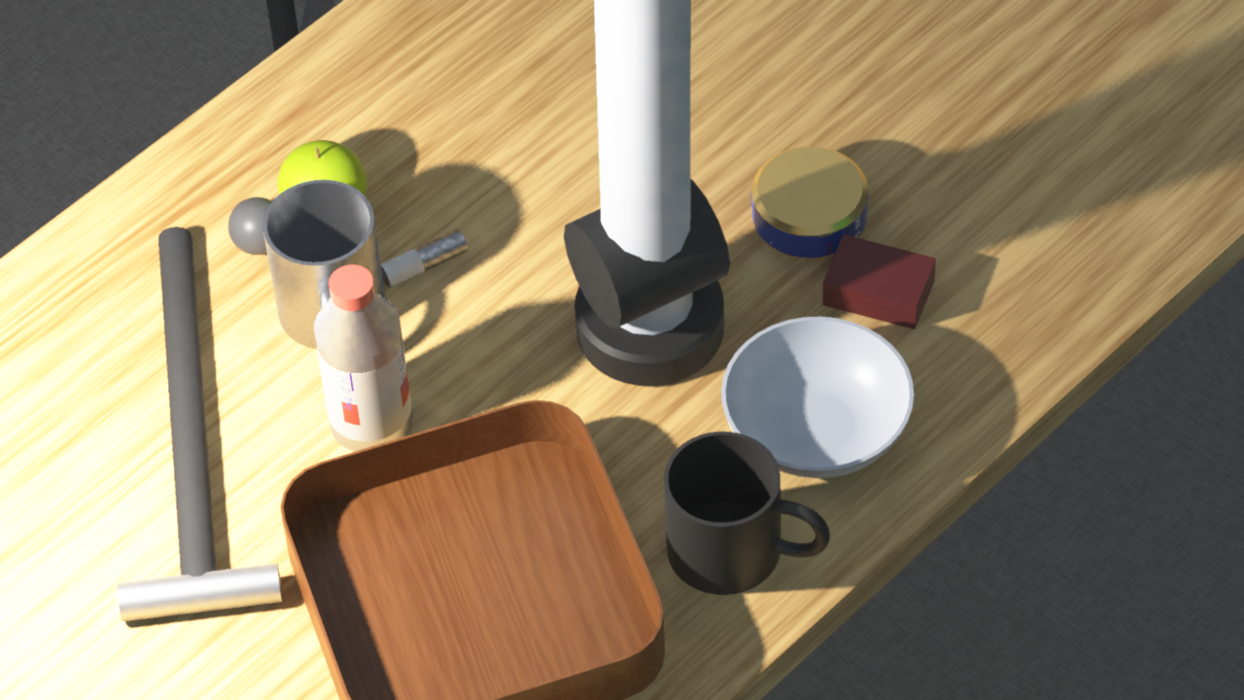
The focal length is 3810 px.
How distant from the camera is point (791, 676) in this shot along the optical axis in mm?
3572

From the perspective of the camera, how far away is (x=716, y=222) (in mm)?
2652

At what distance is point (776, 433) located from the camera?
8.816 feet

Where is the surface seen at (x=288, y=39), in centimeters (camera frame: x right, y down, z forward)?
(-34.3, -31.9, 391.6)

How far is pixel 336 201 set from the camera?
273.5cm

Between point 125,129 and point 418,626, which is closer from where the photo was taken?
point 418,626

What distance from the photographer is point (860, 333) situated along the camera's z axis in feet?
8.848

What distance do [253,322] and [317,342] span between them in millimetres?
160

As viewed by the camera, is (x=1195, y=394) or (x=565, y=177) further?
(x=1195, y=394)

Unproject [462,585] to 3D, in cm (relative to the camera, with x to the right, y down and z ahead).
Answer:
(-11.0, 16.2, 261.9)

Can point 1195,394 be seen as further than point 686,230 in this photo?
Yes

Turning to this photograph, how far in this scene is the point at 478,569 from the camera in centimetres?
262.7

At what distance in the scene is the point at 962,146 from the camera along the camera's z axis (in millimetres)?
2848

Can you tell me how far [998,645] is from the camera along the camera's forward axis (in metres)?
3.585

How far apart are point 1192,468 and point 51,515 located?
4.607 ft

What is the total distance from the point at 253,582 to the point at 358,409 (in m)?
0.145

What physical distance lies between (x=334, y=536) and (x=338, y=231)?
244 mm
